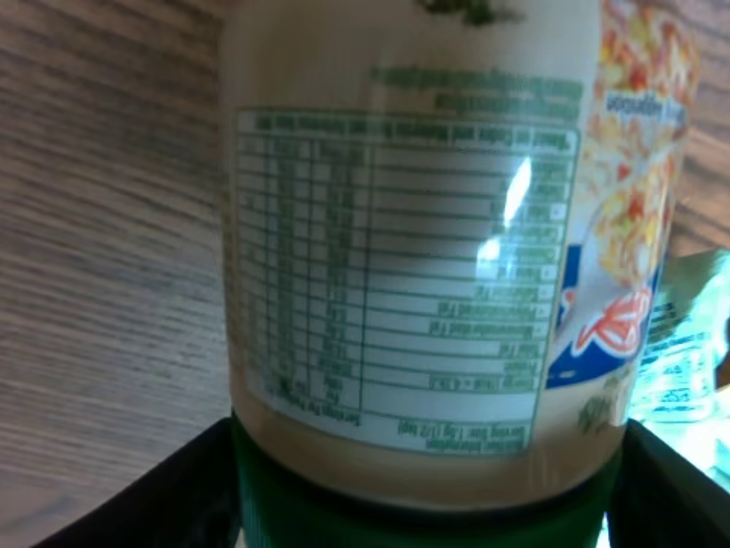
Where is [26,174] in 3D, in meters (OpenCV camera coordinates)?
(-0.076, -0.022, 0.117)

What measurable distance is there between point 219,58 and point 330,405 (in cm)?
7.9

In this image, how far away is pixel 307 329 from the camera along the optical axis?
6.3 cm

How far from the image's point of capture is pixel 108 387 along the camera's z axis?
0.145 metres

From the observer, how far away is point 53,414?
0.489 feet

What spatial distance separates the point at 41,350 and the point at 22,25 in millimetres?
80

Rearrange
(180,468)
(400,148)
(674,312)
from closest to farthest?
(400,148) < (180,468) < (674,312)

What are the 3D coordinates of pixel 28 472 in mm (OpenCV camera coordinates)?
(-103, 61, 160)

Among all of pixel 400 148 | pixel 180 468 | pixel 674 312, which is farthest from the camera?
pixel 674 312

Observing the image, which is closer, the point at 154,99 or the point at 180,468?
the point at 180,468

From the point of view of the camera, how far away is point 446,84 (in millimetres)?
51

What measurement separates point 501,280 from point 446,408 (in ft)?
0.057

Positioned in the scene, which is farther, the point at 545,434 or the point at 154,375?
the point at 154,375

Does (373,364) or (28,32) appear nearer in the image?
(373,364)

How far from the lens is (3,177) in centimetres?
11.8

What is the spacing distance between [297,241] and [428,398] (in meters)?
0.025

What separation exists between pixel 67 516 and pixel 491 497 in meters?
0.163

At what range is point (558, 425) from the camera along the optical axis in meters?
0.064

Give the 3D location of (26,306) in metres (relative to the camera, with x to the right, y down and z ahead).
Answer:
(-0.086, 0.008, 0.133)

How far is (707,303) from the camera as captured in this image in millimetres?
97

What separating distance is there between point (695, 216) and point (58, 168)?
0.153 meters

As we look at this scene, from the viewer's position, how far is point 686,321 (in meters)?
0.099

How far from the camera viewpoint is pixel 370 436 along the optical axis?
0.063 m
